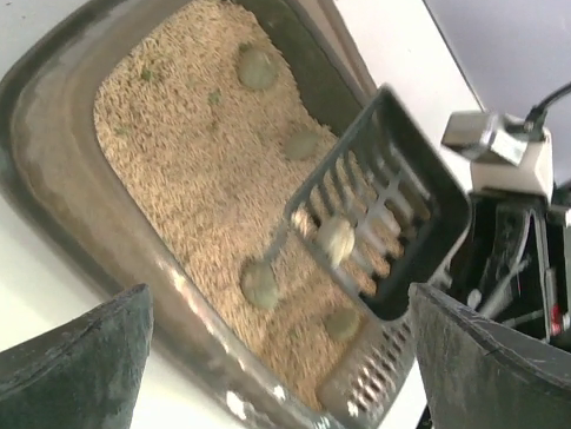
Need depth of the spot at x=459, y=364 from the camera. Write numbers in words.
four inches

From this vantage point, how far off is the spot at x=48, y=365? Write numbers in words.
three inches

Which object has the greater depth, the spot at x=410, y=334 or the spot at x=198, y=296?
the spot at x=410, y=334

